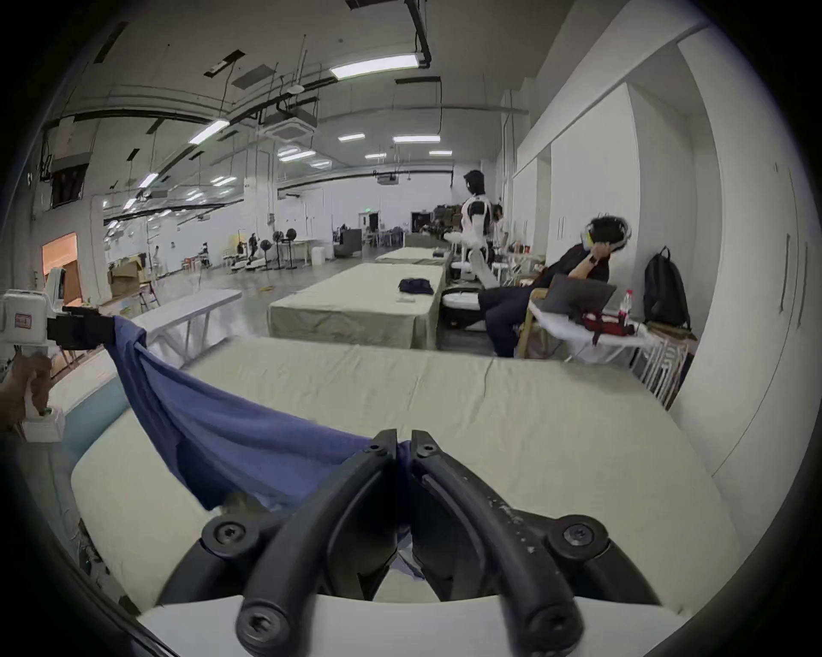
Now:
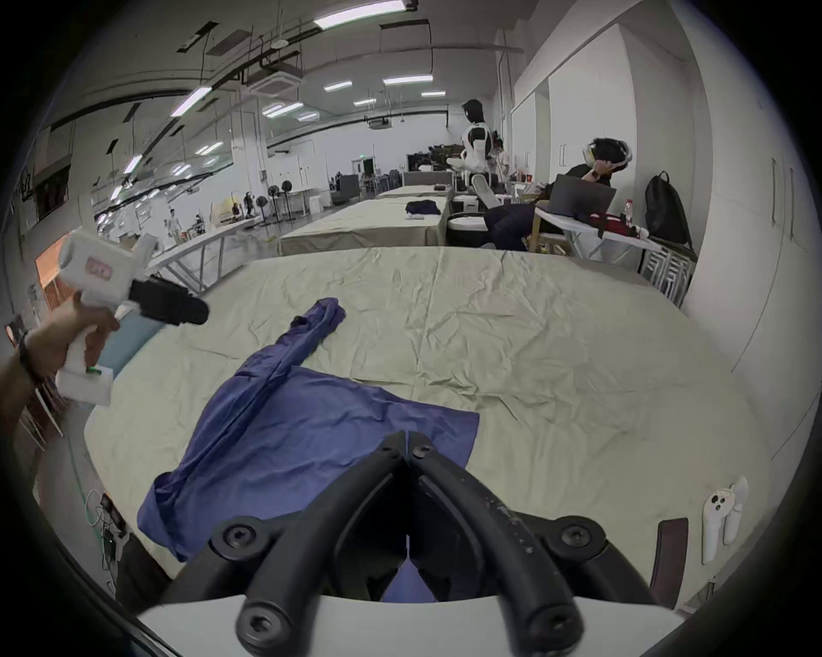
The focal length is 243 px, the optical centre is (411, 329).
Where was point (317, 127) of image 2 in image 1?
[327, 176]
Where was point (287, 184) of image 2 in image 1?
[291, 232]
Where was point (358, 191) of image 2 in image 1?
[361, 246]
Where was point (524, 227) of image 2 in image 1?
[517, 315]
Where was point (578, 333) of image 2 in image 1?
[548, 483]
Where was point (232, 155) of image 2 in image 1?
[244, 192]
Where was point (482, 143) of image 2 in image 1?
[481, 217]
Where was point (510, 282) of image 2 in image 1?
[489, 412]
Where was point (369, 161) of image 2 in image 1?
[374, 215]
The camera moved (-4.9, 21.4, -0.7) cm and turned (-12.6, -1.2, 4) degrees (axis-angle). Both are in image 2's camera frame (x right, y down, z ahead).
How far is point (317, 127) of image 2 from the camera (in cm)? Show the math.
In image 1: (327, 176)
Lens distortion: too large to triangulate
Depth ≈ 565.9 cm
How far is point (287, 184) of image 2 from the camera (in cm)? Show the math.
In image 1: (291, 232)
Lens distortion: too large to triangulate
Depth ≈ 516.0 cm
